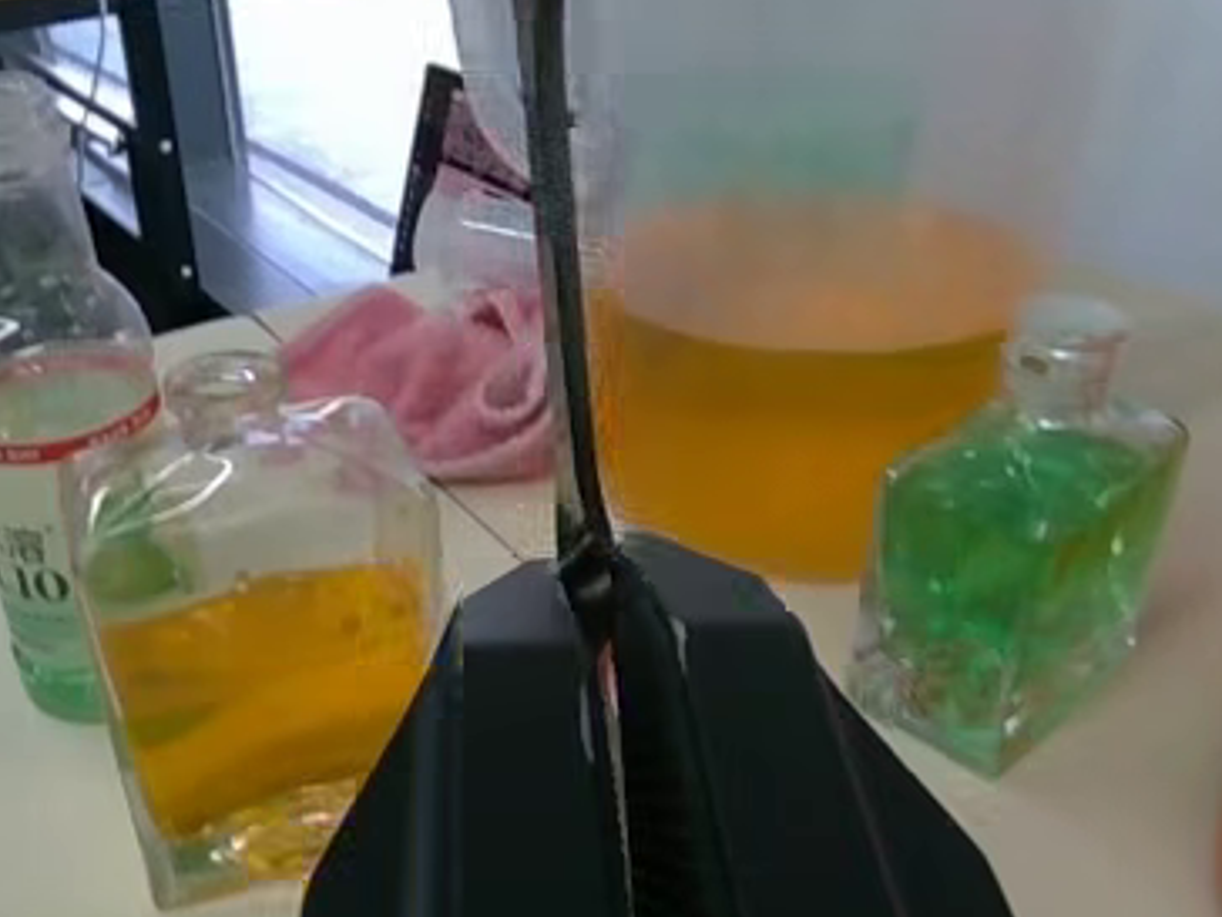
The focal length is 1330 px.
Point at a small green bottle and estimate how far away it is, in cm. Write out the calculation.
Pixel: (1018, 529)
Opposite edges: (957, 759), (1077, 301)
Span in the image = √((1077 - 957)² + (759 - 301)²) = 473 px
True span ≈ 13.8 cm
Depth = focal length × true span / span in the image = 1330 × 13.8 / 473 = 38.8 cm
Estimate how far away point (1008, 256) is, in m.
0.438
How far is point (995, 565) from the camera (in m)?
0.371
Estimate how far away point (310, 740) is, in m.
0.343
